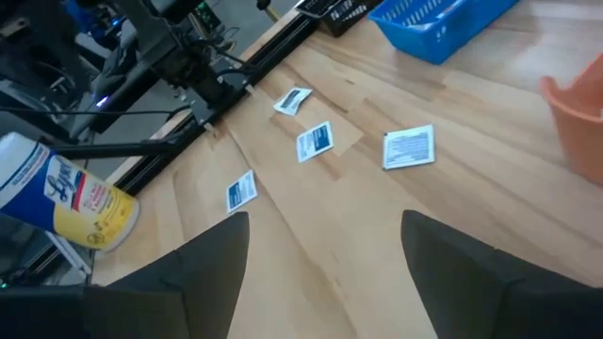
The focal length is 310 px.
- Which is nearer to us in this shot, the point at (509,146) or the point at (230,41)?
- the point at (509,146)
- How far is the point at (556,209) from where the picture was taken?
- 21 centimetres
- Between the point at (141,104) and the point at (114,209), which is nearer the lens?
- the point at (114,209)
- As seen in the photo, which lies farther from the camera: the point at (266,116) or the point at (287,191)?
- the point at (266,116)
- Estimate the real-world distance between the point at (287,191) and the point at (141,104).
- 84 centimetres
